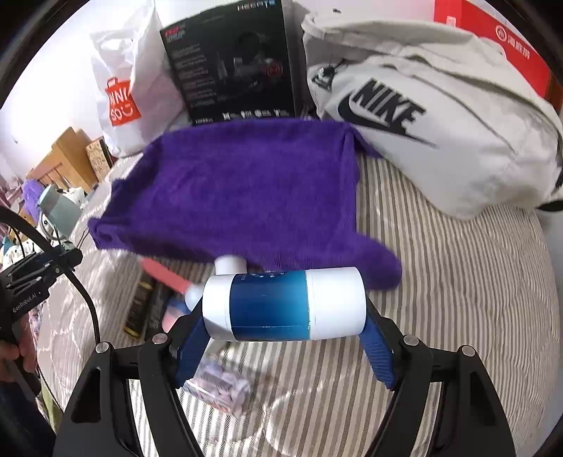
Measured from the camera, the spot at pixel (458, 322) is 0.145 m away.
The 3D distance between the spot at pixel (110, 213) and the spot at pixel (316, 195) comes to 0.291 m.
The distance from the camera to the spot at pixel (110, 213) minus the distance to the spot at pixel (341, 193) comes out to 0.034 m.
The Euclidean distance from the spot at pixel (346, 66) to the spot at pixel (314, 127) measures 0.106 m.
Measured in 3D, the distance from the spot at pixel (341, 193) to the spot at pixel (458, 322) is 0.176 m.
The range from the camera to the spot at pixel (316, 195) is 0.236 m.
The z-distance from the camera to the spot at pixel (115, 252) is 0.239 m.
